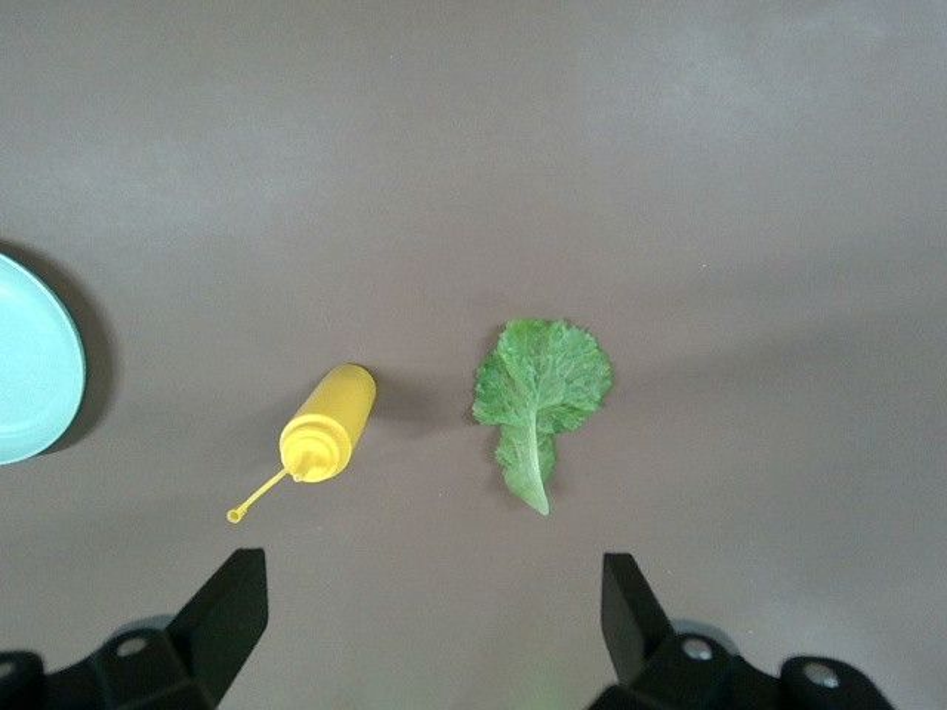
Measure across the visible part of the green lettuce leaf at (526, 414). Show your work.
Real size ≈ 14.2 cm
Edges: (500, 468), (570, 325)
Size in the image = sqrt((570 - 500)^2 + (468 - 325)^2) = 159 px
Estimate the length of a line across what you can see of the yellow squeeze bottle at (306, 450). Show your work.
Real size ≈ 4.5 cm
Edges: (281, 434), (339, 472)
Size in the image = sqrt((339 - 281)^2 + (472 - 434)^2) = 69 px
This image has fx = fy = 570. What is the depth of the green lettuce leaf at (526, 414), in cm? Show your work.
Depth = focal length * real size / size in the image = 570 * 14.2 / 159 = 50.9 cm
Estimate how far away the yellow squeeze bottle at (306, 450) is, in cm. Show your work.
Depth = focal length * real size / size in the image = 570 * 4.5 / 69 = 37.2 cm
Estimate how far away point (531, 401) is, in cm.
49.8
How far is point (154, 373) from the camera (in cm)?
50.9
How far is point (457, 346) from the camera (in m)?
0.51
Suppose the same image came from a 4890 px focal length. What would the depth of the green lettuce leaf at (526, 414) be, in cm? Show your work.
Depth = focal length * real size / size in the image = 4890 * 14.2 / 159 = 436.7 cm
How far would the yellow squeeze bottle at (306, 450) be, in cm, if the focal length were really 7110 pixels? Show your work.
Depth = focal length * real size / size in the image = 7110 * 4.5 / 69 = 463.7 cm
